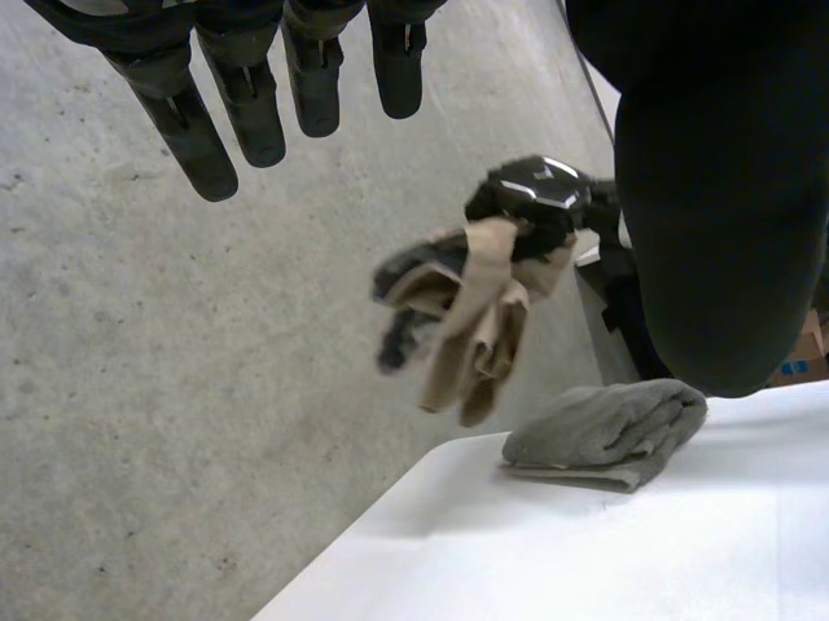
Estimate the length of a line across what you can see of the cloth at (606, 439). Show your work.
Physical size ≈ 23.1 cm
Edges: (502, 450), (697, 430)
Size in pixels = √((697 - 502)² + (450 - 430)²) = 196 px
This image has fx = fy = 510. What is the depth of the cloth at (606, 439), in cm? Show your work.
Depth = focal length · physical size / size in pixels = 510 · 23.1 / 196 = 60.1 cm
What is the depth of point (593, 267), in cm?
186.3
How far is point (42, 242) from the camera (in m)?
0.554
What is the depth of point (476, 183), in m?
1.341
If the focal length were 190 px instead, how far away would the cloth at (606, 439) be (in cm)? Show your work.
Depth = focal length · physical size / size in pixels = 190 · 23.1 / 196 = 22.4 cm
